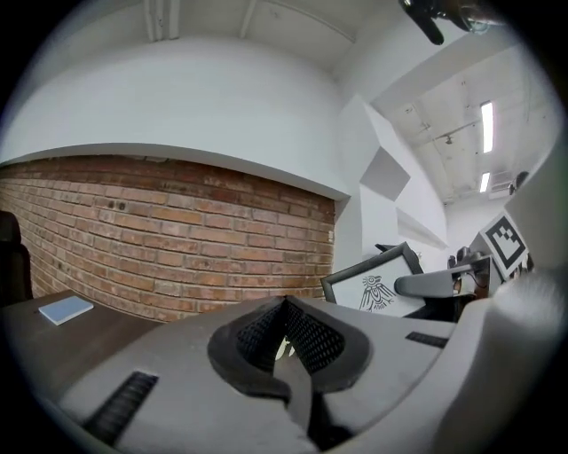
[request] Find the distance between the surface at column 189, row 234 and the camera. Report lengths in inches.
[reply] 18.5
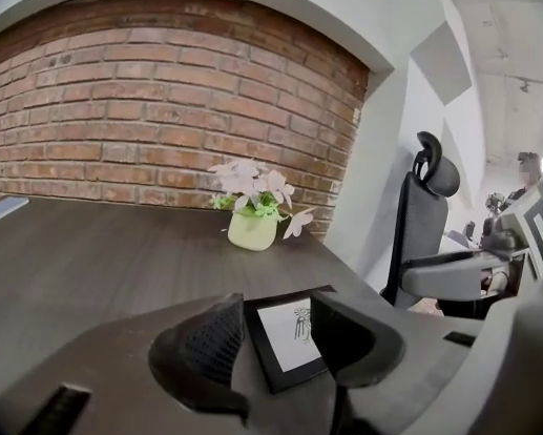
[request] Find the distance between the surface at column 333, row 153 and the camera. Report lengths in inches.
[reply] 21.9
